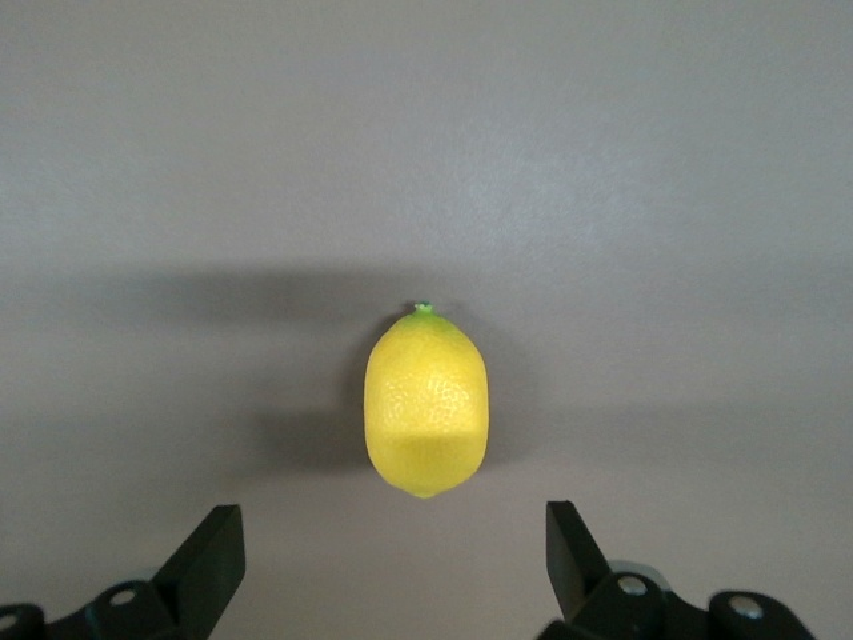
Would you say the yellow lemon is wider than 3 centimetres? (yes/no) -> Yes
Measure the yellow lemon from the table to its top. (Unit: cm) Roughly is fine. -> 6 centimetres
